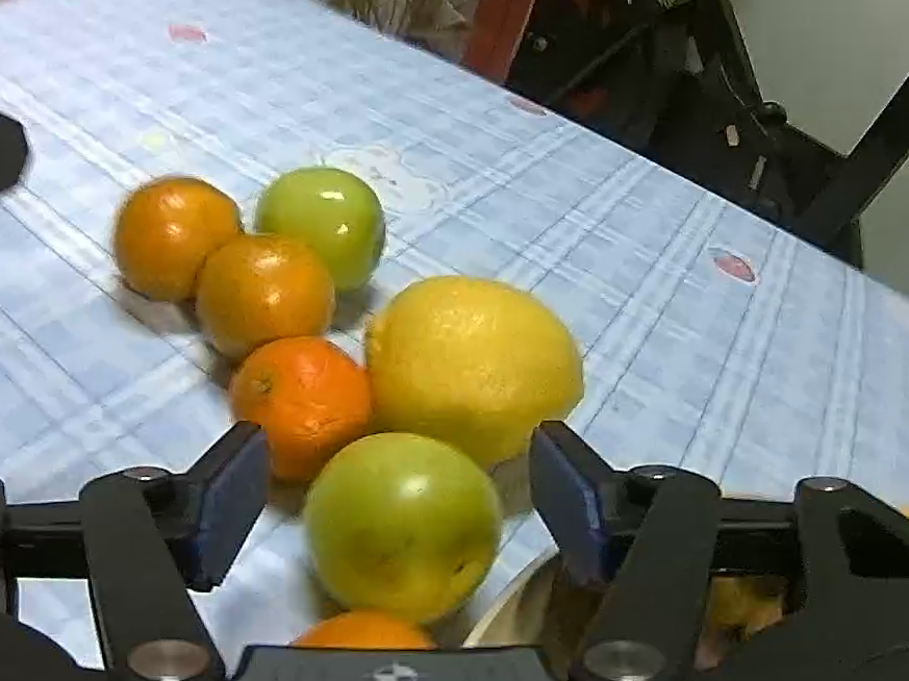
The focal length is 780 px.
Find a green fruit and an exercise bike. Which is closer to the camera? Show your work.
Green fruit: at (398, 514), depth ≈ 15.0 cm
Exercise bike: at (629, 45), depth ≈ 110.2 cm
Depths: 15.0 < 110.2
Closer to the camera: green fruit
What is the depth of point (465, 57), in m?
1.155
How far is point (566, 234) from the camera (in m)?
0.347
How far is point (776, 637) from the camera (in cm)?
5.6
